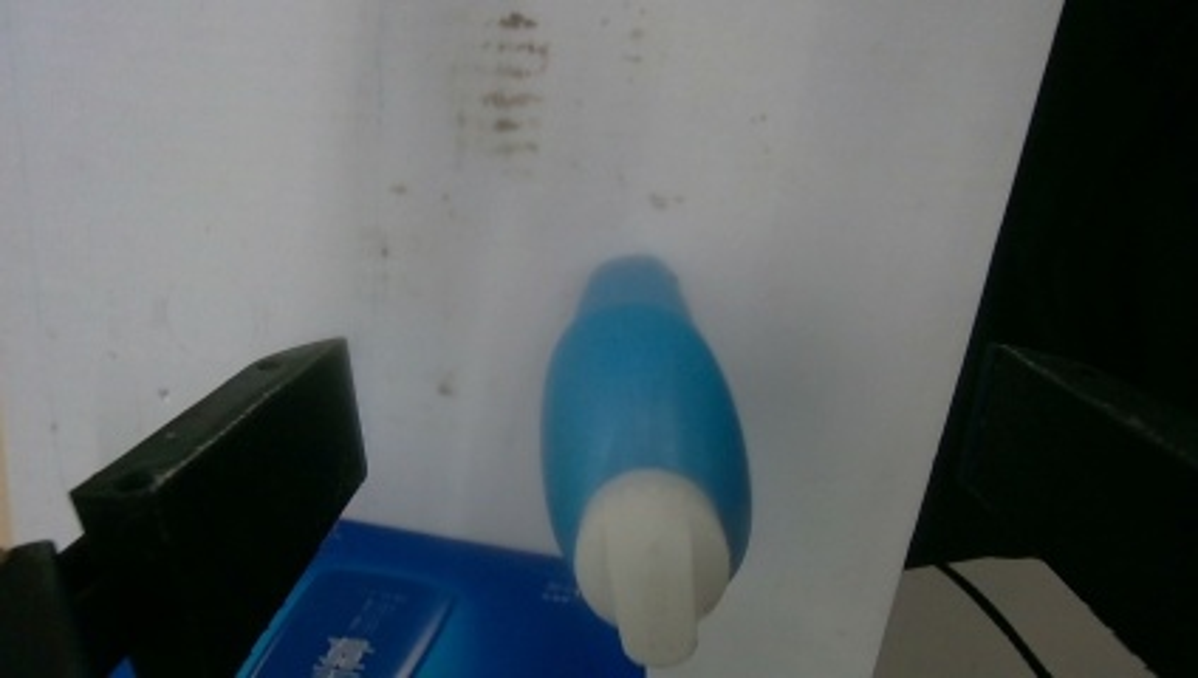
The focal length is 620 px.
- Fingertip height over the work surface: 192 mm
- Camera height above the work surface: 301 mm
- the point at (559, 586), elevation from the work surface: 28 mm
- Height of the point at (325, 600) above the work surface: 66 mm
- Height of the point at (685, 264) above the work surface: 0 mm
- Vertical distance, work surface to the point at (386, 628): 76 mm
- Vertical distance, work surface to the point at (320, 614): 75 mm
